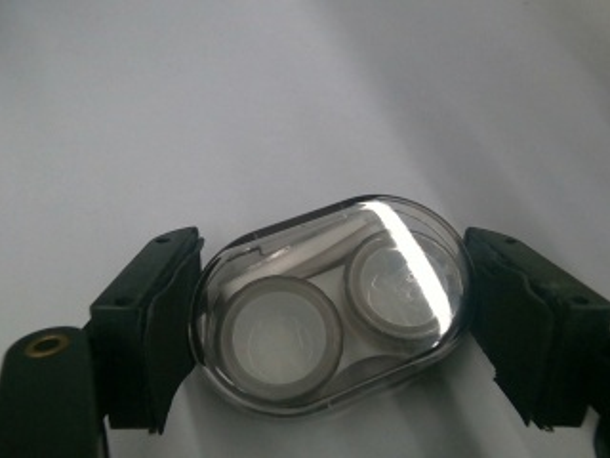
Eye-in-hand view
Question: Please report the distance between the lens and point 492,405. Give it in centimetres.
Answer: 9.6

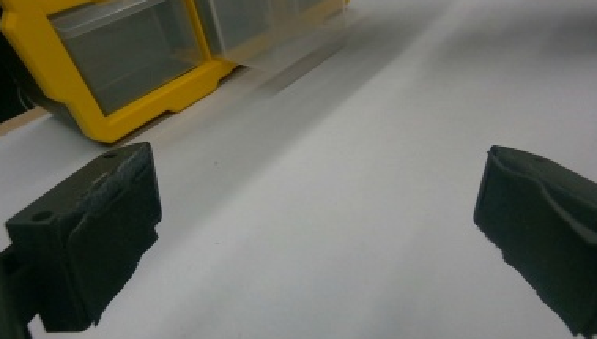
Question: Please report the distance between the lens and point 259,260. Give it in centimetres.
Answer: 18.5

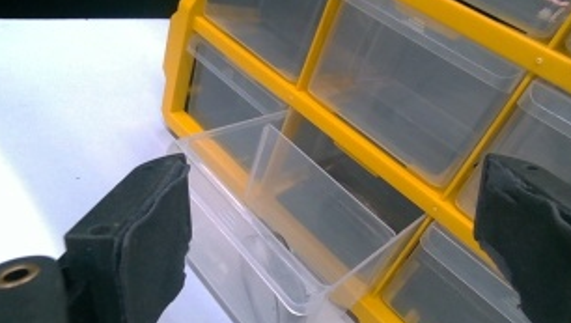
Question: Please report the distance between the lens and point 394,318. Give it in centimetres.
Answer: 27.4

